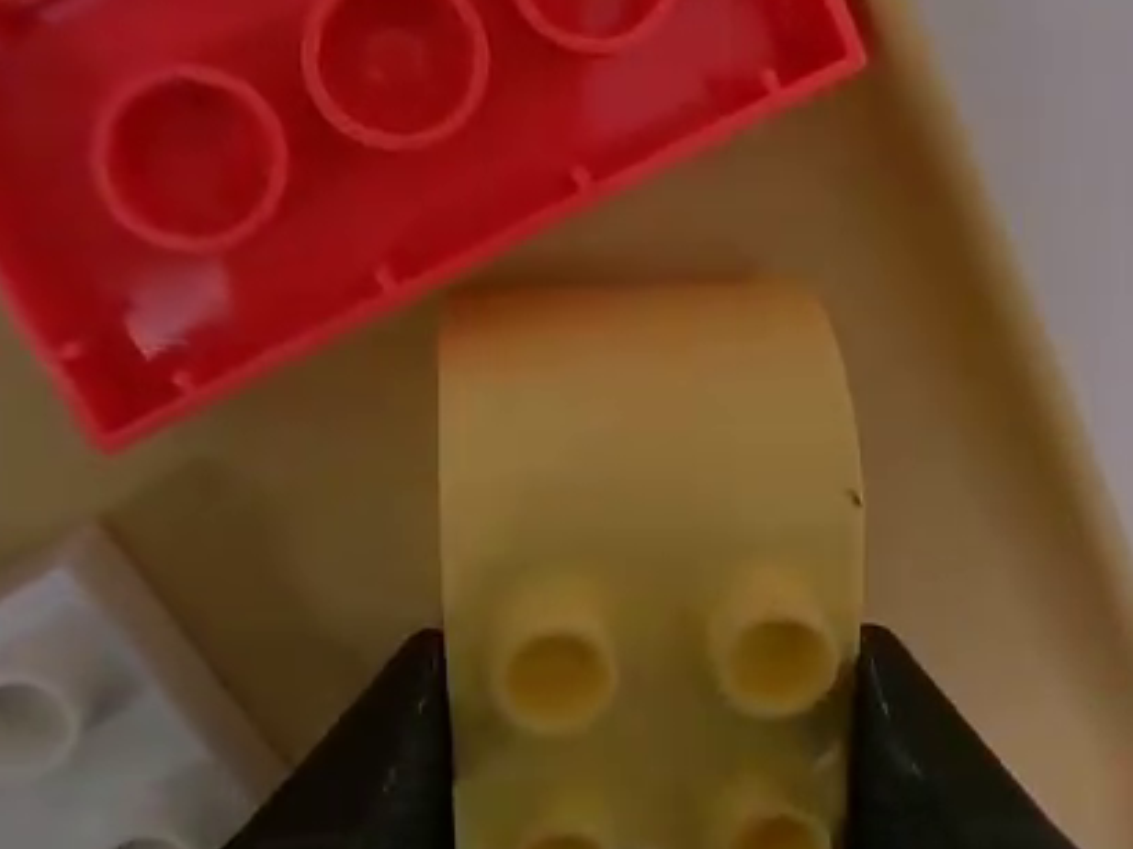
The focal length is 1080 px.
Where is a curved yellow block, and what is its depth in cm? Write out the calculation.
Position in the image: (649, 486)
Edge pixels: (445, 615), (864, 597)
Size in pixels = √((864 − 445)² + (615 − 597)²) = 419 px
Actual size ≈ 3.2 cm
Distance = focal length × actual size ÷ size in pixels = 1080 × 3.2 ÷ 419 = 8.2 cm
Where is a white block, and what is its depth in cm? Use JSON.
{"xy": [20, 726], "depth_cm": 8.3}
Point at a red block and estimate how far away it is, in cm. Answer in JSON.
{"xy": [387, 62], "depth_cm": 8.2}
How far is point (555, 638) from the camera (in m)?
0.079
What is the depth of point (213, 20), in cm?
7.8
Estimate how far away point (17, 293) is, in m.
0.074
